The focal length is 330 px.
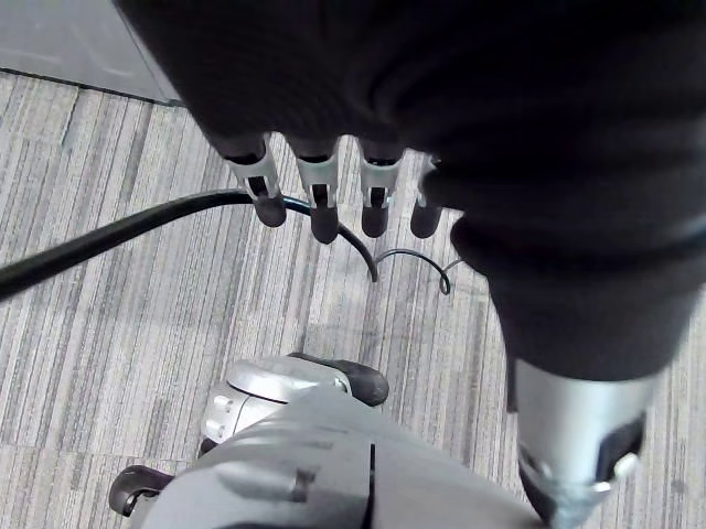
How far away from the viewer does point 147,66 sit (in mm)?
517

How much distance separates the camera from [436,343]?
631mm

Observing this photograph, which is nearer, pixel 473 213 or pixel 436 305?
pixel 473 213

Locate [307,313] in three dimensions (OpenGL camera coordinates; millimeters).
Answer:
(-100, -70, -597)

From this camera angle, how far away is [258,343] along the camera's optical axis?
582 millimetres

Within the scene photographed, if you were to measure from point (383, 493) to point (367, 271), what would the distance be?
19.79 inches

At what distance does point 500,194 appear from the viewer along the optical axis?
0.190 feet

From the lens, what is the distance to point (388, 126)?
0.07 m

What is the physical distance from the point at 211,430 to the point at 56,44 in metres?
0.61

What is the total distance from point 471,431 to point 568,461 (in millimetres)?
629

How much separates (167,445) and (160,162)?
0.48 m

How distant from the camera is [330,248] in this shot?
610 millimetres

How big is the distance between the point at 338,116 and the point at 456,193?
0.04 meters

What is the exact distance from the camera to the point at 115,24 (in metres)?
0.44

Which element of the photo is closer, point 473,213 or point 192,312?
point 473,213

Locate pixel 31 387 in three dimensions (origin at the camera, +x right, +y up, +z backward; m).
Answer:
(-0.526, -0.179, -0.523)

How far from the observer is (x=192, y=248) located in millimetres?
571

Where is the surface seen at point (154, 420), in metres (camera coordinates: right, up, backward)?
(-0.343, -0.241, -0.550)

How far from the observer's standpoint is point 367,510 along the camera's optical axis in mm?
112

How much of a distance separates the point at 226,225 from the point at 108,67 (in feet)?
0.98
